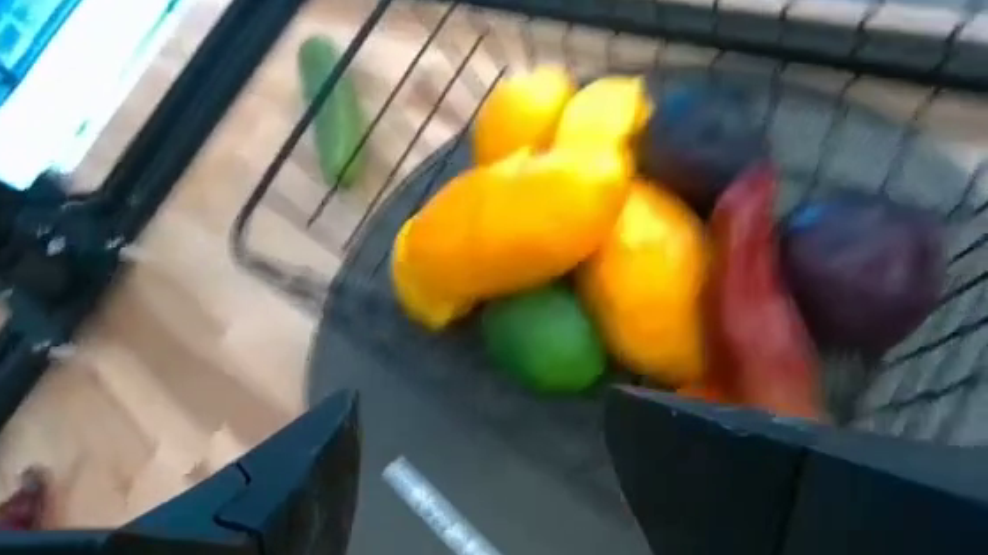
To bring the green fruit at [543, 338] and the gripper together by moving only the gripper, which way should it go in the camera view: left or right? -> right
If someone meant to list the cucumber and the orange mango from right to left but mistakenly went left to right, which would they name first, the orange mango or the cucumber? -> the cucumber
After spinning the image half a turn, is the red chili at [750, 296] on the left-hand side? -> yes
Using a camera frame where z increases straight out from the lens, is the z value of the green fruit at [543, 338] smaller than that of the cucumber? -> yes
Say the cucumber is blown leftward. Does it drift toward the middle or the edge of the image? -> the edge
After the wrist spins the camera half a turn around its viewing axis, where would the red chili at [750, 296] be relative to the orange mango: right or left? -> left
